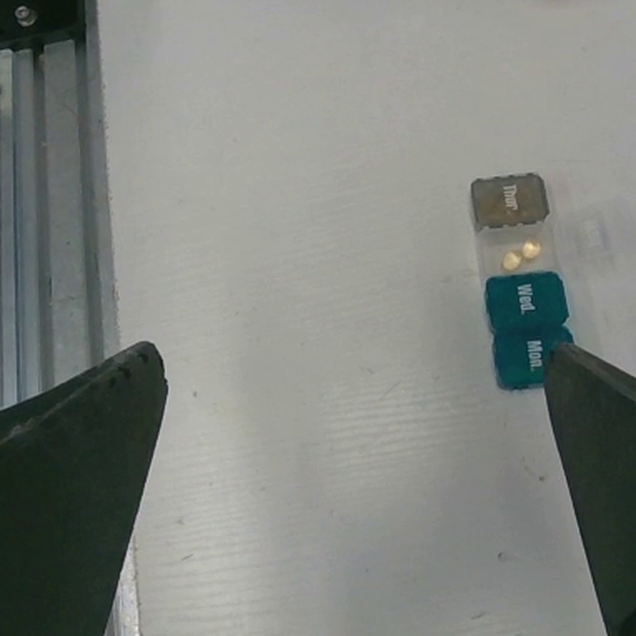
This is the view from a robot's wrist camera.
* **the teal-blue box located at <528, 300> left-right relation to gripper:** right
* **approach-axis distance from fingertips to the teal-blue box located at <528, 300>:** 122 millimeters
